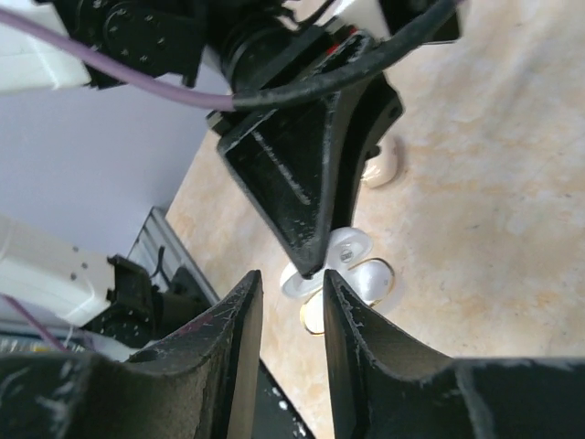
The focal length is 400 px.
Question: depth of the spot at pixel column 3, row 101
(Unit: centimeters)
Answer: Approximately 58.5 centimeters.

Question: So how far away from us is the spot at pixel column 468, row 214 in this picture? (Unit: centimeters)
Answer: Looks like 31.1 centimeters.

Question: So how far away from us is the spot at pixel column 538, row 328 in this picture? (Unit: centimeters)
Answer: Maybe 25.2 centimeters.

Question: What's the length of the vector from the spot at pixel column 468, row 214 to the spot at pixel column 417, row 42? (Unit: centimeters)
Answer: They're about 20.1 centimeters apart.

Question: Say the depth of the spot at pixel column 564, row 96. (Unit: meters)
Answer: Looks like 0.282 meters.

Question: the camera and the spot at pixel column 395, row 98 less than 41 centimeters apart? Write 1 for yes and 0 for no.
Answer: 1

